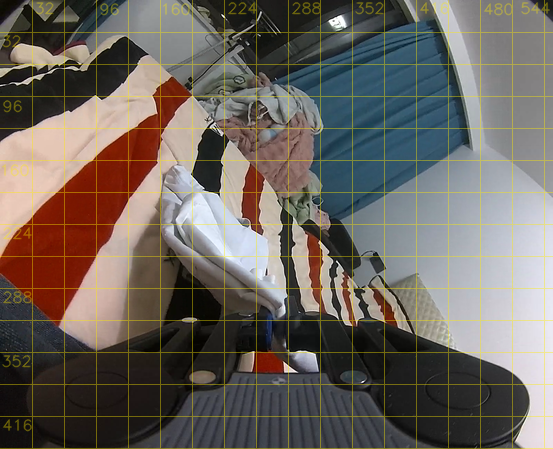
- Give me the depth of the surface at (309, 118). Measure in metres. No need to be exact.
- 1.5 metres
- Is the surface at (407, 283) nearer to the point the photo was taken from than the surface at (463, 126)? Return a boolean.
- True
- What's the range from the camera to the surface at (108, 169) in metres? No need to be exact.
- 0.3 metres
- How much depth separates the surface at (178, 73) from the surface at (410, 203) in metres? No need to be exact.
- 0.9 metres
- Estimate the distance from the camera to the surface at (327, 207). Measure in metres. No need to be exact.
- 2.5 metres
